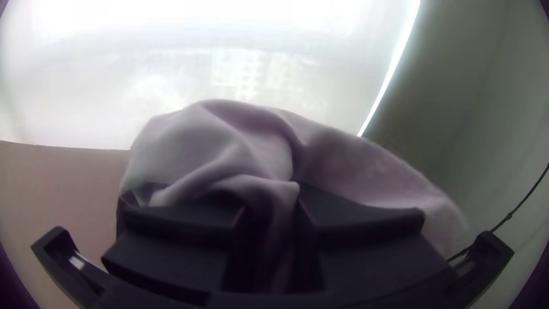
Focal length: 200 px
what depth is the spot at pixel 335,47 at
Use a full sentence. Relative to the camera, the spot at pixel 335,47 sits at a depth of 41.0 centimetres.
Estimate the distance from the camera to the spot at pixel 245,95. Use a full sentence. The scene depth at the spot at pixel 245,95 is 45.4 centimetres.
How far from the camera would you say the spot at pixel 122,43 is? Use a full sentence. Relative to the camera, the spot at pixel 122,43 sits at a depth of 30.1 centimetres.
